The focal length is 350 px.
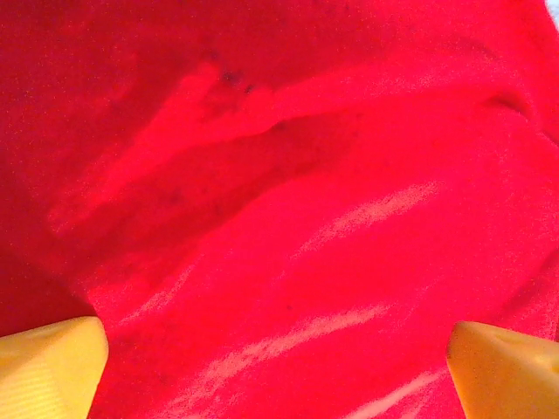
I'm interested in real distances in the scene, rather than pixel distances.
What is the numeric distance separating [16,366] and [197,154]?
0.229ft

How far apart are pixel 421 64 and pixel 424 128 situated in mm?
31

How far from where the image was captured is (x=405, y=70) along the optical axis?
0.484 ft

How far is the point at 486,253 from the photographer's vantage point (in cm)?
22.4

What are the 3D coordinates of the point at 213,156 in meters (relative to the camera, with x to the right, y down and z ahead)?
(-0.020, -0.018, 0.112)

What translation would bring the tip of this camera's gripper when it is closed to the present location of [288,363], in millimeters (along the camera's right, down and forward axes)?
(5, 24, 39)

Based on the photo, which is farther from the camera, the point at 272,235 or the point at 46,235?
the point at 272,235

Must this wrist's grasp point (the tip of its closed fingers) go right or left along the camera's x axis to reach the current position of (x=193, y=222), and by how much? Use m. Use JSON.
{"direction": "left", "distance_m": 0.026}

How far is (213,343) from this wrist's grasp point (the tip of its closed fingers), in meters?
0.03

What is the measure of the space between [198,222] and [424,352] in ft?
0.48

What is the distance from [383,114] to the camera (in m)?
0.15

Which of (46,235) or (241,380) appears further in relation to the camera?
(241,380)

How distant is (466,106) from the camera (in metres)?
0.19

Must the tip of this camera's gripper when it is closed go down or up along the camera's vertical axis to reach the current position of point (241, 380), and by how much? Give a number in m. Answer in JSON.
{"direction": "down", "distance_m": 0.025}

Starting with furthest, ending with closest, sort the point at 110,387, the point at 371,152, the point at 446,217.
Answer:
1. the point at 446,217
2. the point at 371,152
3. the point at 110,387

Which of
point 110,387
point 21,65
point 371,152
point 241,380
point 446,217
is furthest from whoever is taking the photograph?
point 446,217

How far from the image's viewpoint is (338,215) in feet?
0.45

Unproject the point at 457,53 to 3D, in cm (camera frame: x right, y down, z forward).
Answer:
(9.2, -7.9, 17.0)

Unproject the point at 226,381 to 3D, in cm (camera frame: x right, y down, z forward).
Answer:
(-1.6, 5.9, 11.8)

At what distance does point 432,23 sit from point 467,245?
12.7cm

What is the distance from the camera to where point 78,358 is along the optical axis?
83 millimetres

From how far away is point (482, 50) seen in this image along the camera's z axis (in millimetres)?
187

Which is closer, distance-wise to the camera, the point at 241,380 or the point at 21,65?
the point at 21,65

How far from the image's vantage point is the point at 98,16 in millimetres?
86

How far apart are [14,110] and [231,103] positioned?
0.06m

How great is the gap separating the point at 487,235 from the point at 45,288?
23.9cm

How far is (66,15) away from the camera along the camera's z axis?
8.2 centimetres
